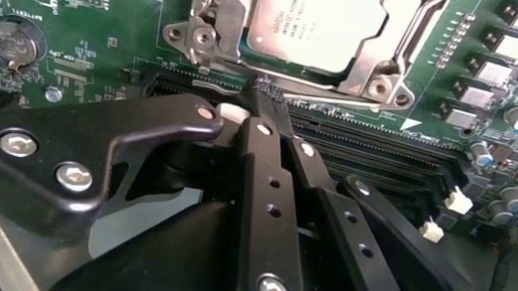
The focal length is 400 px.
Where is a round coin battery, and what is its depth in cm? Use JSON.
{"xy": [14, 40], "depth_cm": 16.3}
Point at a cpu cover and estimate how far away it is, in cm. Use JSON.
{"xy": [431, 10], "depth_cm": 13.2}
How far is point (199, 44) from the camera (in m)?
0.150
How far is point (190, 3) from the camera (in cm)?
14.8
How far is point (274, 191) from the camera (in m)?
0.092
